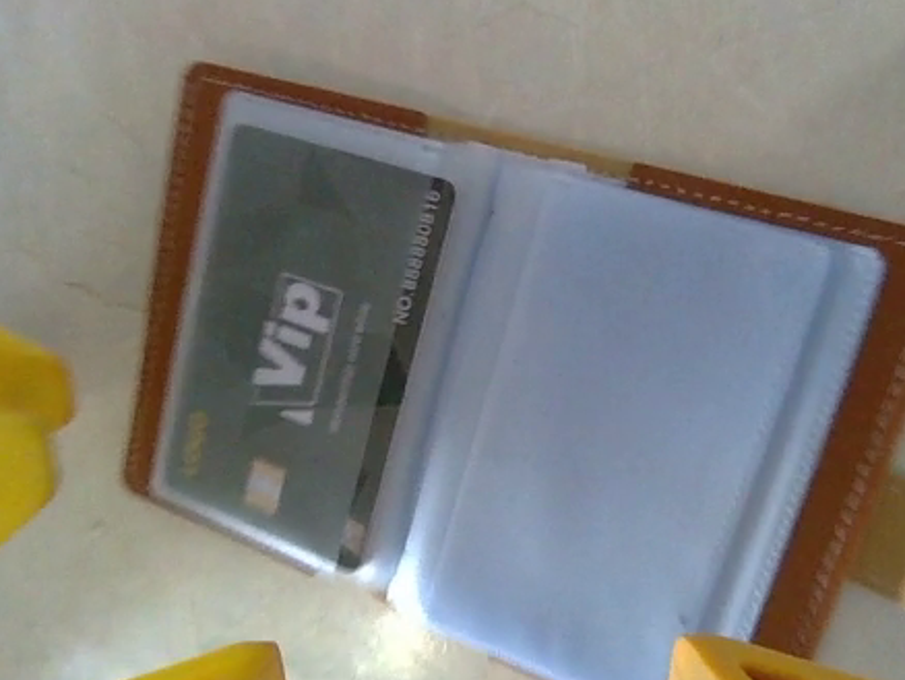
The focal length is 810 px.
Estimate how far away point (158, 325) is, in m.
0.191
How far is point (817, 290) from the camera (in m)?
0.137
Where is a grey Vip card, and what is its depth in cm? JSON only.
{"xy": [313, 282], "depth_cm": 17.1}
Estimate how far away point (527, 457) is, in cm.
15.8
